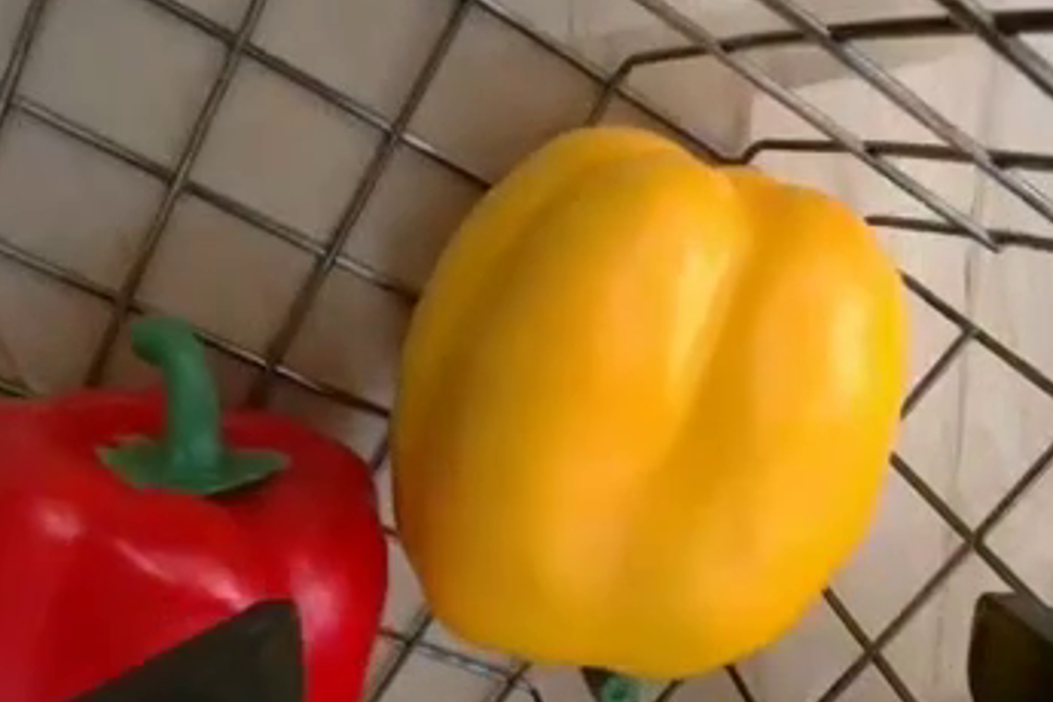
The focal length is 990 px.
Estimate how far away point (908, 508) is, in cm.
23.5
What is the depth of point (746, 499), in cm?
13.7
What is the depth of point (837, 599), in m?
0.243
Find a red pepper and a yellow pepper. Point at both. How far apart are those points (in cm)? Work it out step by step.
Red pepper: pixel (123, 581), depth ≈ 12.9 cm
Yellow pepper: pixel (648, 401), depth ≈ 13.2 cm
Offset in the image plane ≈ 7.3 cm
Depth offset = 13.2 − 12.9 = 0.3 cm
Straight-line distance = √(offset in the image plane² + depth offset²) = √(7.3² + 0.3²) = 7.3 cm
